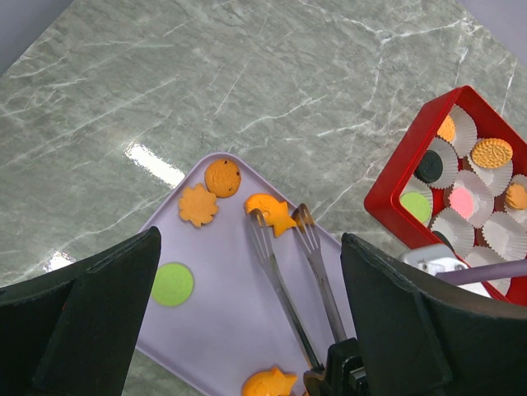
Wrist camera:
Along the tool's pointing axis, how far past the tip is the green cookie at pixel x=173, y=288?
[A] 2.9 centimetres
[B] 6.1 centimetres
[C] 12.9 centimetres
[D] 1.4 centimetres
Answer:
B
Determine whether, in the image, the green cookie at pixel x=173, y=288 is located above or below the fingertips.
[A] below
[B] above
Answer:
A
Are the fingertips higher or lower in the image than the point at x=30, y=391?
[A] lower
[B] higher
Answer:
B
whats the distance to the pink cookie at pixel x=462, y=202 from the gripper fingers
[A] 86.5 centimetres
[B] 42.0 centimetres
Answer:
B
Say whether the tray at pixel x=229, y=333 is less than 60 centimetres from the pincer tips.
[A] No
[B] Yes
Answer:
B
